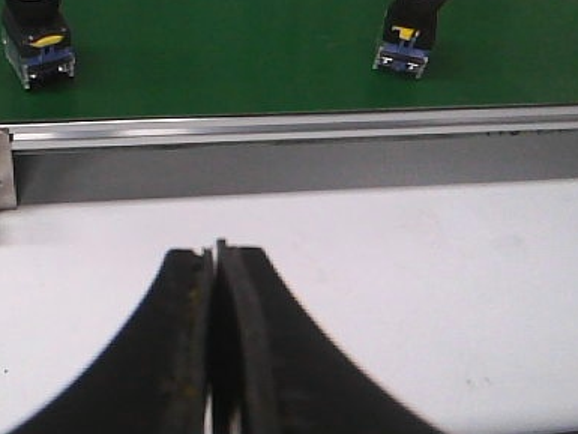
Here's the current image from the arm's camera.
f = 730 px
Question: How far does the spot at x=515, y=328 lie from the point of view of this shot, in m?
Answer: 0.438

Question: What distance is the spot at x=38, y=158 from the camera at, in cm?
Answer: 45.1

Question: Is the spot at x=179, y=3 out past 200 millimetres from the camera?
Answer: yes

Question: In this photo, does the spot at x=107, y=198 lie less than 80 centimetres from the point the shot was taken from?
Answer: yes

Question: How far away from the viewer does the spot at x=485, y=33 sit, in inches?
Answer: 19.1

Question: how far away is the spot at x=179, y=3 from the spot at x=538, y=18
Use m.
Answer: 0.240

